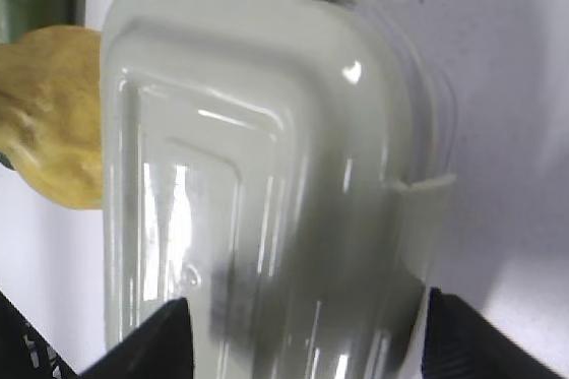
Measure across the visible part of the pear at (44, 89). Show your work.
Actual size ≈ 6.7 cm
Opposite edges: (44, 27), (44, 195)
Size in the image = 195 - 27 = 168 px
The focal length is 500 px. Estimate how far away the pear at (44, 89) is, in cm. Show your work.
Depth = focal length × actual size / size in the image = 500 × 6.7 / 168 = 19.9 cm
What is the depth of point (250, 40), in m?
0.092
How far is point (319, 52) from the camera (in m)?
0.086
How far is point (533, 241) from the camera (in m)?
0.133
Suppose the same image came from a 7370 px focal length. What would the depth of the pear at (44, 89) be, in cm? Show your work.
Depth = focal length × actual size / size in the image = 7370 × 6.7 / 168 = 293.9 cm
